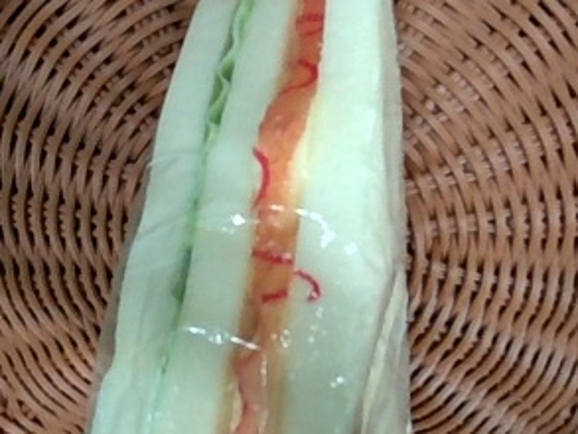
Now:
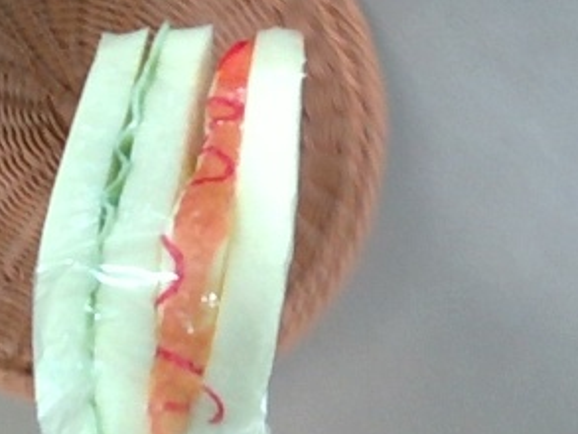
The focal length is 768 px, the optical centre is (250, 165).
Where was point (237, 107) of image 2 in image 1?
moved
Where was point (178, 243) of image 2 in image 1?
moved
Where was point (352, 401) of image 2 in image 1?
out of view
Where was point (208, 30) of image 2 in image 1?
moved
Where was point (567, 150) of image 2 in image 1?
out of view
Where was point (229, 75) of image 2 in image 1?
moved
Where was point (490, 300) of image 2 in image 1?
out of view
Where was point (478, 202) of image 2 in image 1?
out of view
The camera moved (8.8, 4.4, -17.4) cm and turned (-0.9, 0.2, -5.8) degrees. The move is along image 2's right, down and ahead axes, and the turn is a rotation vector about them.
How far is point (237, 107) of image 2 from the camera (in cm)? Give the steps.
Match in image 1: it moved, so can't triangulate
Depth ≈ 15.5 cm
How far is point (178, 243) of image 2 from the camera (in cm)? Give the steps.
Match in image 1: it moved, so can't triangulate
Depth ≈ 14.0 cm
